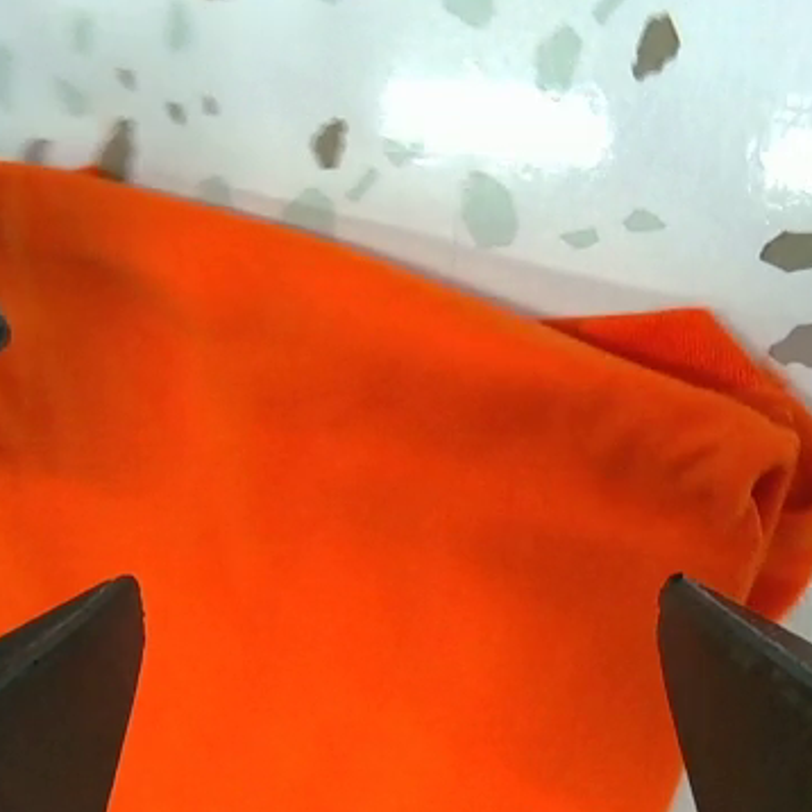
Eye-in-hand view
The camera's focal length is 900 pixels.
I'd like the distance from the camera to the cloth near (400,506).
About 22.3 cm.
